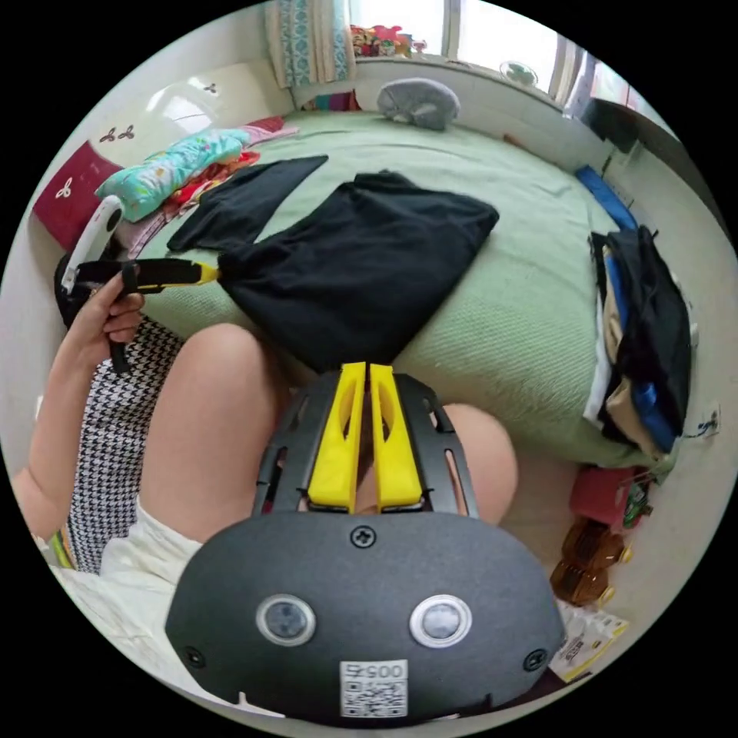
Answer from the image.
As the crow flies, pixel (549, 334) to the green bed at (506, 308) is 7.2 centimeters.
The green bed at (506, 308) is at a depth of 24.6 centimeters.
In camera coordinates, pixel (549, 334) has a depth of 22.9 centimeters.
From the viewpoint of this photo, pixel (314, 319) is 24.7 centimeters away.
